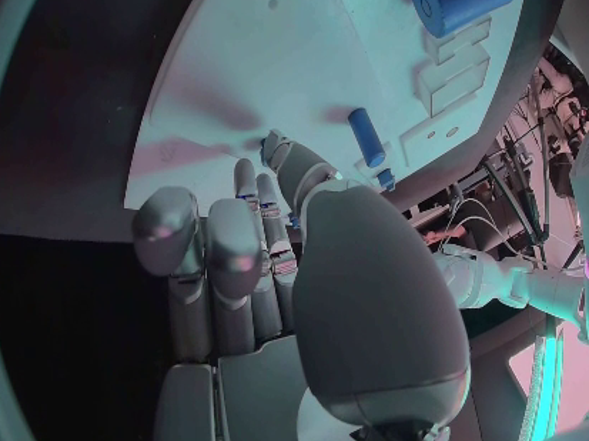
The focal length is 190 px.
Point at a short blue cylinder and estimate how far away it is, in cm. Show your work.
Position in the image: (371, 149)
Opposite edges: (356, 111), (378, 165)
Size in the image = sqrt((378 - 356)^2 + (165 - 111)^2) = 58 px
Real size ≈ 4.1 cm
Depth = focal length * real size / size in the image = 190 * 4.1 / 58 = 13.4 cm
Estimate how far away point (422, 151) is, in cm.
27.2
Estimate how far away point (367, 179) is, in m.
0.29
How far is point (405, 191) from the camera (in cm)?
47.5
